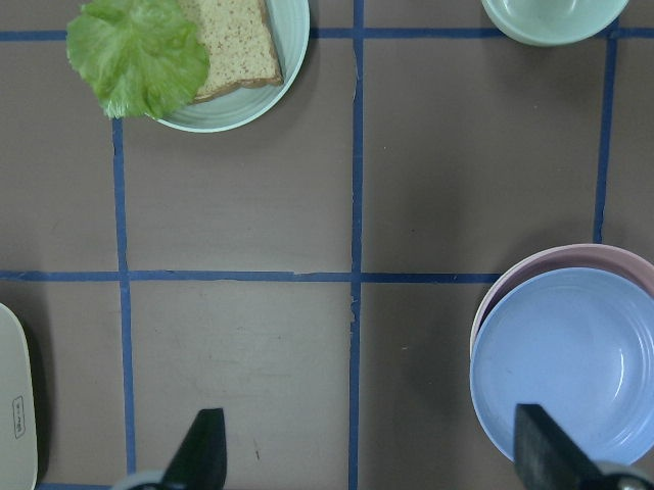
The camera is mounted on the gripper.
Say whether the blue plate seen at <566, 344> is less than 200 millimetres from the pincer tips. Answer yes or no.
No
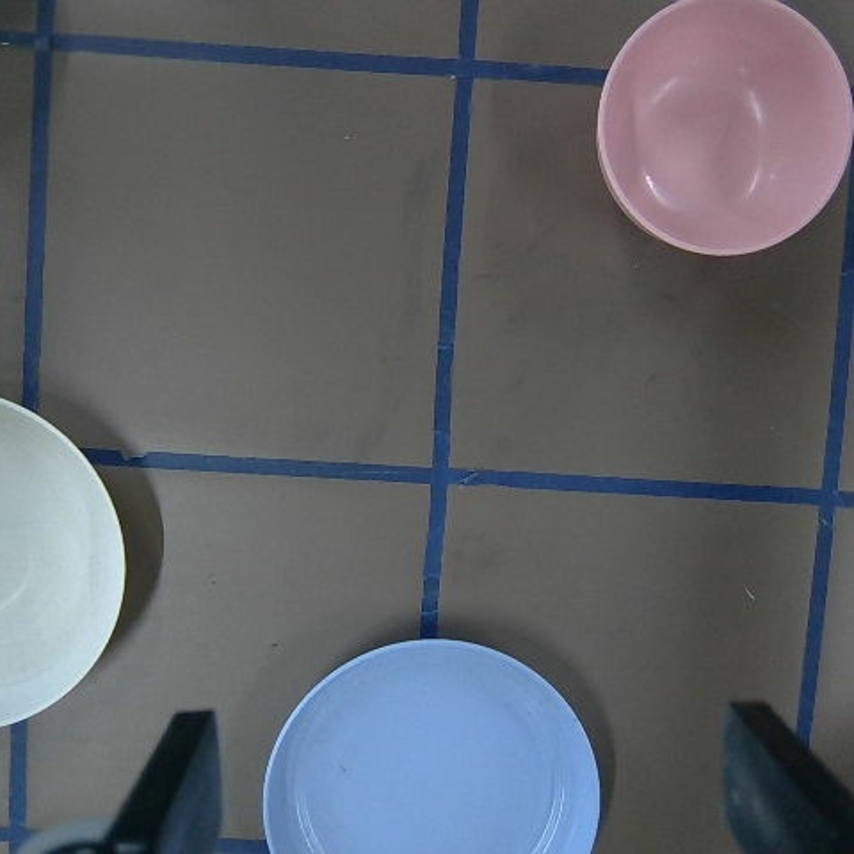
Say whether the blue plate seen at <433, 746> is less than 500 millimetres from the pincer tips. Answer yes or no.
Yes
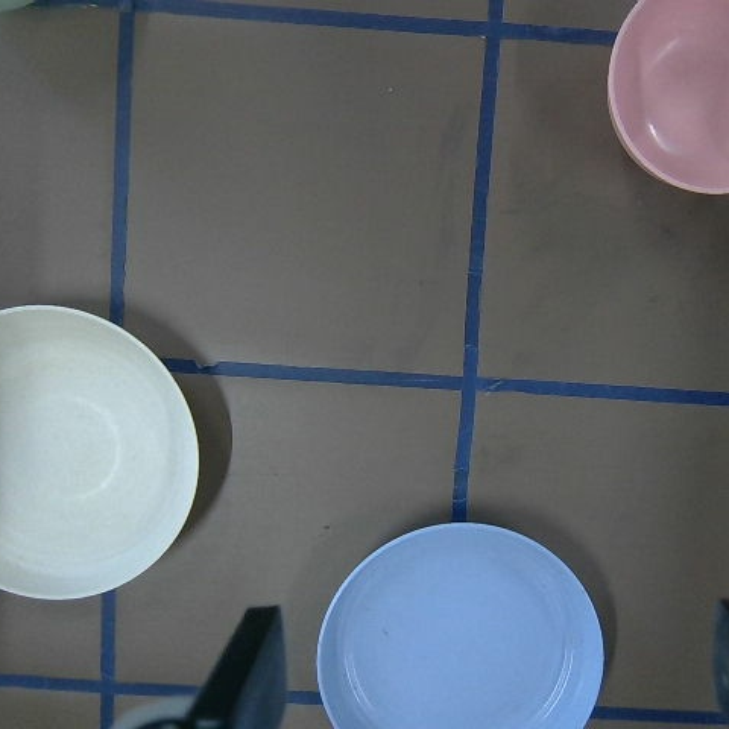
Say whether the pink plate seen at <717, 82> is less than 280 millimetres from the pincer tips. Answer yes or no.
No
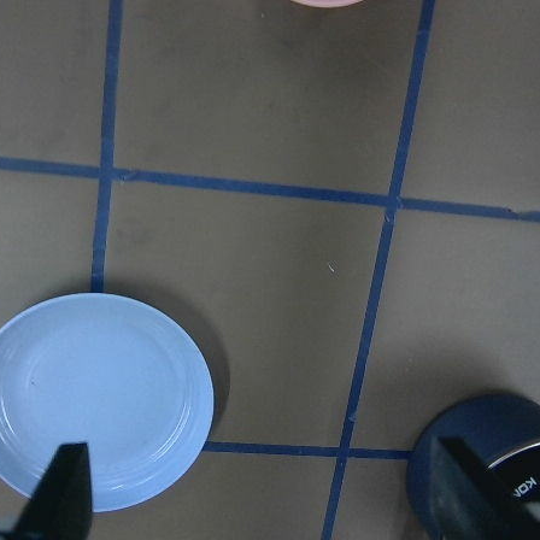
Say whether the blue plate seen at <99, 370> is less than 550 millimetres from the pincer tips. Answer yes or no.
Yes
